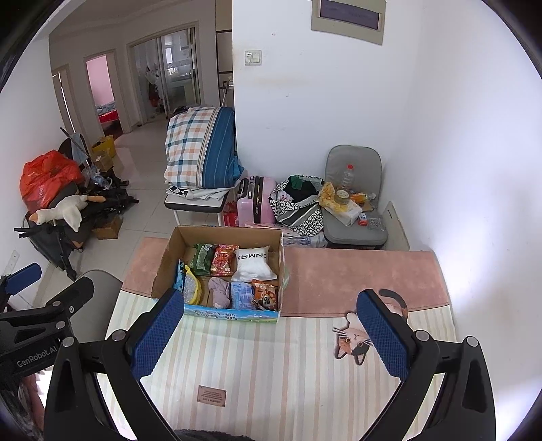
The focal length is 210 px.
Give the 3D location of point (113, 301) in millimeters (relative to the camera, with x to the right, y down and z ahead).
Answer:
(-544, 248, 543)

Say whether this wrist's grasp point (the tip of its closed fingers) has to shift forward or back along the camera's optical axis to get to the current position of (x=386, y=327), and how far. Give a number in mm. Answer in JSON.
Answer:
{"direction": "back", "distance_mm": 53}

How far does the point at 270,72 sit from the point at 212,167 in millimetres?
655

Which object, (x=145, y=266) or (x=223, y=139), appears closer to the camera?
(x=145, y=266)

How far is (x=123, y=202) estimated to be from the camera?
5.519 feet

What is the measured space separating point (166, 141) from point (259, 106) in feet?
2.278

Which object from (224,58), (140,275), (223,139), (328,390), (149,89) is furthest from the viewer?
(149,89)

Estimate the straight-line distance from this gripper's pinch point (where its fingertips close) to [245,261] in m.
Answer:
0.473

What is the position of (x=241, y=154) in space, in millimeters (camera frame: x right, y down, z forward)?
(-188, -479, 1282)

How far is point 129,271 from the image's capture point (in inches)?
24.17

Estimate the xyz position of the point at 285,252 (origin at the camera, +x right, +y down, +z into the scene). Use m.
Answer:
(0.051, 0.078, 0.695)

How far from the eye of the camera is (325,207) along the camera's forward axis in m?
1.234

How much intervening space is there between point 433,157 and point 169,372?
126.0 centimetres

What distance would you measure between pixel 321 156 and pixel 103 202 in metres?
1.883

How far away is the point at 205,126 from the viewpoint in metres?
1.169

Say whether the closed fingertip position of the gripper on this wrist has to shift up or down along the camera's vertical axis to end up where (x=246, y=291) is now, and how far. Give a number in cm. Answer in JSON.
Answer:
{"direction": "down", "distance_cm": 13.5}

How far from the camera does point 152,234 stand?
63.81 inches

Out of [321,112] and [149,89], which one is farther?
[149,89]

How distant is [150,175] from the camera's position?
220.2 cm

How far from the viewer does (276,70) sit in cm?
85.6

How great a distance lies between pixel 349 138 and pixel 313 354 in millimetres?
1147

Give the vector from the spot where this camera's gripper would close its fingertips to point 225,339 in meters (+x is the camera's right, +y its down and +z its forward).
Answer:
(-0.121, 0.260, 0.370)

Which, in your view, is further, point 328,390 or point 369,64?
point 369,64

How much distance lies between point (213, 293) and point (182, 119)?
3.963 ft

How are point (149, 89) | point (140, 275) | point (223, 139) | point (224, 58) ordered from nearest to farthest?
1. point (140, 275)
2. point (223, 139)
3. point (224, 58)
4. point (149, 89)

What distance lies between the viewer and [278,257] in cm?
66.2

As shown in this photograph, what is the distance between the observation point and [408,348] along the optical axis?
0.194 feet
